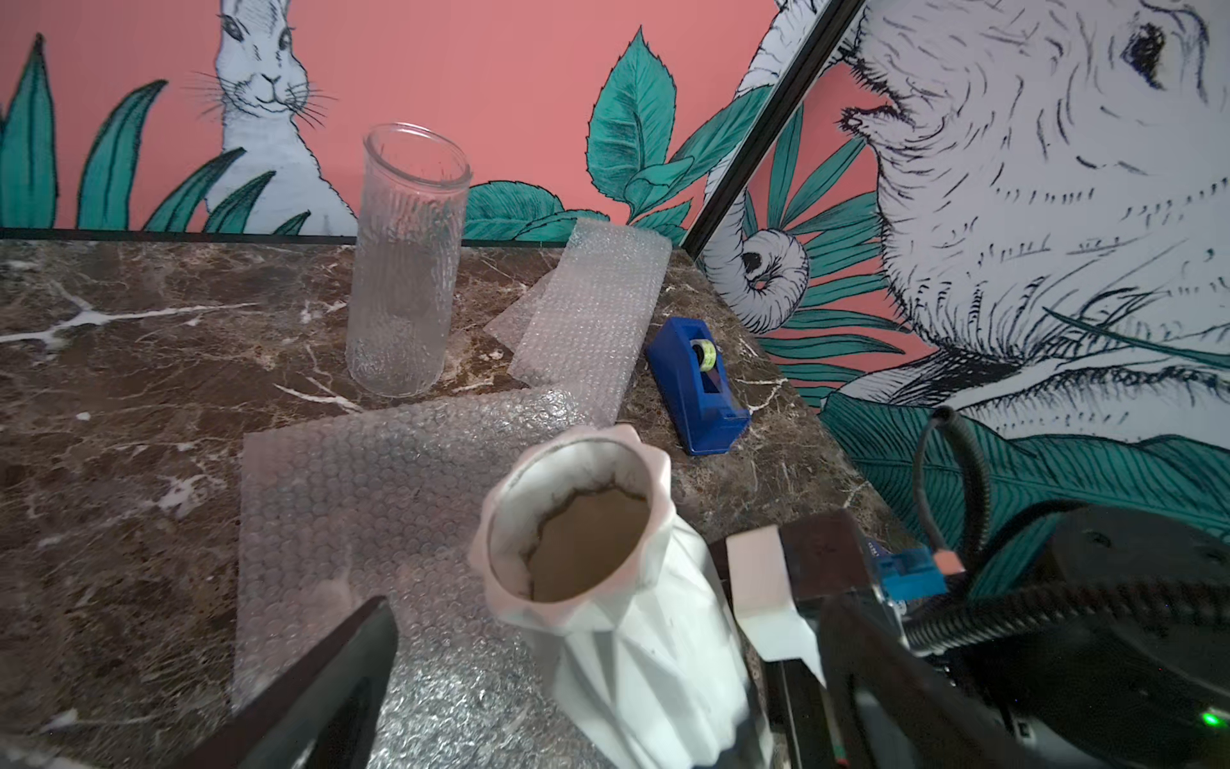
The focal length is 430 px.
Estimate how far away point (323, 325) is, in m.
0.406
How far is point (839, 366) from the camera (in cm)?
68.9
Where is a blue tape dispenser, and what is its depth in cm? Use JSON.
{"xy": [685, 361], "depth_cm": 50.3}
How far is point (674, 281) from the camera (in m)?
0.733
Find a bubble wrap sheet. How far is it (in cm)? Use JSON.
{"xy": [578, 350], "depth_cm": 51.2}
